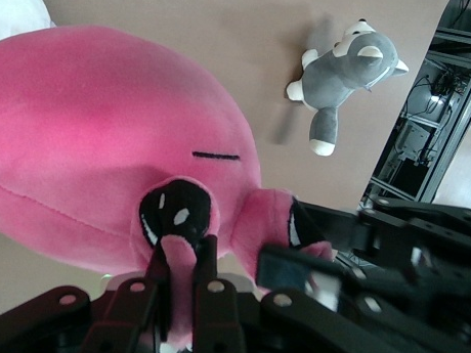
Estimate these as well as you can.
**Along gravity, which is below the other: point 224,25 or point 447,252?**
point 224,25

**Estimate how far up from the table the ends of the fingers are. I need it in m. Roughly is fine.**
0.40

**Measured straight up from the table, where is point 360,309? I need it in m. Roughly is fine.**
0.46

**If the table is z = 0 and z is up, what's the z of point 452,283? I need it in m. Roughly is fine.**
0.47

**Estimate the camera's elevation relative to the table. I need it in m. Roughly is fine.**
0.51

